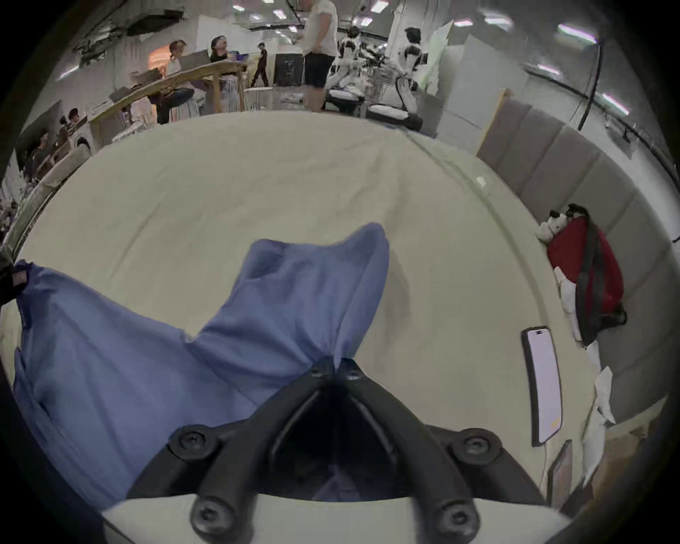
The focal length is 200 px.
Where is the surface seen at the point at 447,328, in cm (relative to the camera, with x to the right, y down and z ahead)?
(10.1, 5.3, 16.9)

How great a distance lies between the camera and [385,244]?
16.3 centimetres

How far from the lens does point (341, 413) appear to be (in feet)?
0.25

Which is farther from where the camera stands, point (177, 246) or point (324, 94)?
point (324, 94)

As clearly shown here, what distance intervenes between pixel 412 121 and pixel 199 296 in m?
2.72

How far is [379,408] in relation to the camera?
0.205ft

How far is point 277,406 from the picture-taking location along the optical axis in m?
0.06

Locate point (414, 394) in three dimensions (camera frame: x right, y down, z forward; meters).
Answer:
(0.057, 0.094, 0.131)

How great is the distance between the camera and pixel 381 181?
0.30 metres

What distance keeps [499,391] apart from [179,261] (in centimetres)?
34.2

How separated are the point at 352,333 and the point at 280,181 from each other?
22.7 centimetres

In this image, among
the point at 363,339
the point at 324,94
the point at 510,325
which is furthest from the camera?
the point at 324,94

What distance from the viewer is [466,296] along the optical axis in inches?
7.64

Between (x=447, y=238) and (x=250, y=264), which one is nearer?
(x=250, y=264)

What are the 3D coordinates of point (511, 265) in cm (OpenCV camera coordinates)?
(27.6, -1.1, 24.8)

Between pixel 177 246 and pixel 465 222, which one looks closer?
pixel 177 246

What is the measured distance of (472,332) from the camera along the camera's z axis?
0.558 ft

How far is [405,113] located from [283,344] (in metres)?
2.76

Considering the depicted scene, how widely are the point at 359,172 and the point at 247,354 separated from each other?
0.994 ft

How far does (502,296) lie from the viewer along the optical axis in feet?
0.68

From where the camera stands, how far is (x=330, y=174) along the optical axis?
28.6 cm

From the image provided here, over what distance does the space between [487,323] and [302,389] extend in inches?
8.07

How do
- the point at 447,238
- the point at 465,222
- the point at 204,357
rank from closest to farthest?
the point at 204,357
the point at 447,238
the point at 465,222
